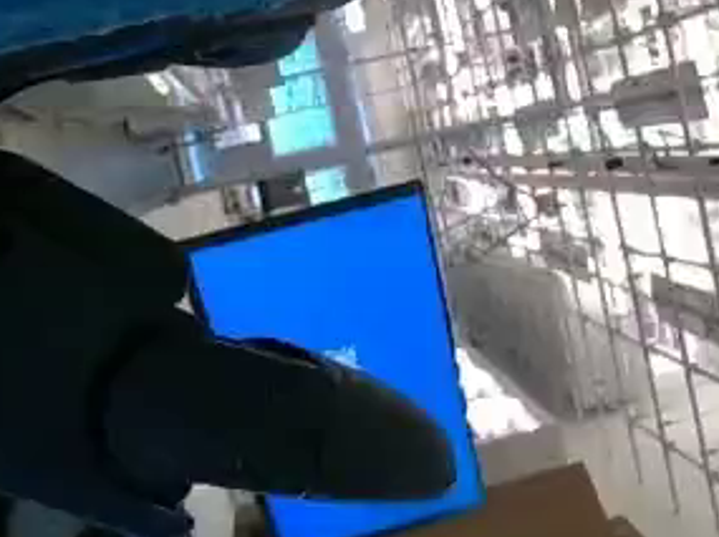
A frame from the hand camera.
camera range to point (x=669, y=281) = 489.1 cm.
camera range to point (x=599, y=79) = 514.5 cm.
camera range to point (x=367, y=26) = 542.0 cm.
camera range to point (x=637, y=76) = 467.0 cm.
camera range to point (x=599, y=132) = 511.7 cm.
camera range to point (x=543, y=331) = 589.7 cm.
